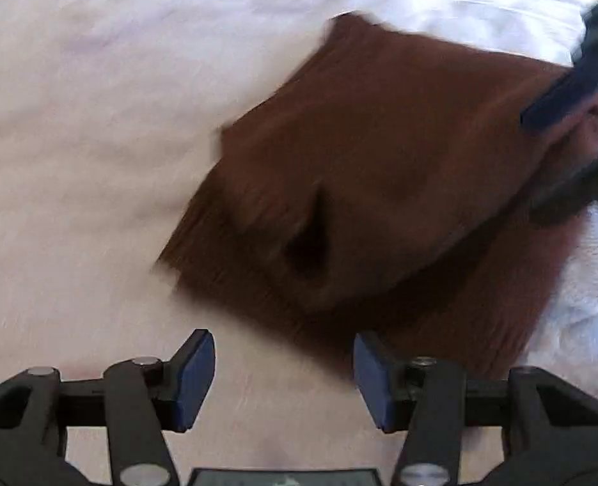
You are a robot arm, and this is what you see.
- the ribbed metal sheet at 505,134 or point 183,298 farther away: not in this picture
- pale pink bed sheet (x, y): 38,136
